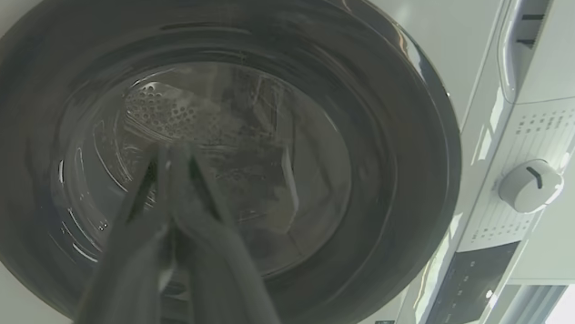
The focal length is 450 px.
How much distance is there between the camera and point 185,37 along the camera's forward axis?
1.179 feet

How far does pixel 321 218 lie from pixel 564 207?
30.6cm

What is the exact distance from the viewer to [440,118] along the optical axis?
39.4 cm

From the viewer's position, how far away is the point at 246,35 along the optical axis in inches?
14.33

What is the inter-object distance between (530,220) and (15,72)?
0.569m

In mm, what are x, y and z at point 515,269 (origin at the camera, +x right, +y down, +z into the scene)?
(290, 139, 671)

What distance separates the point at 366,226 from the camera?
0.483m

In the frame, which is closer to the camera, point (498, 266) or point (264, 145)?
point (264, 145)

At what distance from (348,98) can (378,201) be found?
11.3 cm

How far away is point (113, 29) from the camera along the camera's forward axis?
13.32 inches

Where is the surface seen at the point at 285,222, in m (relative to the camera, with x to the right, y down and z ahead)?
(-0.005, 0.069, 0.529)

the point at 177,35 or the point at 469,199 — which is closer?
the point at 177,35

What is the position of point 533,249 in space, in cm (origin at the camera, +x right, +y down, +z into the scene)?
(30.6, 11.0, 65.5)

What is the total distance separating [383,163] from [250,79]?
143 mm

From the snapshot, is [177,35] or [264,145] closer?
[177,35]

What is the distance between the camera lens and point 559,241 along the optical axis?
0.655 metres

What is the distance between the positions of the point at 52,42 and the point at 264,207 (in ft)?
0.969

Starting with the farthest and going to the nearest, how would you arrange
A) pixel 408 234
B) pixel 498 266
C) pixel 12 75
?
pixel 498 266 > pixel 408 234 > pixel 12 75

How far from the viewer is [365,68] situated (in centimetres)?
38.2

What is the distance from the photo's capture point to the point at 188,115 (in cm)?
45.3

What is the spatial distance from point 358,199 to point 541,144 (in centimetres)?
18.6

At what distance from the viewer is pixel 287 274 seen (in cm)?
54.1

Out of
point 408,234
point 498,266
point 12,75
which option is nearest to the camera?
point 12,75
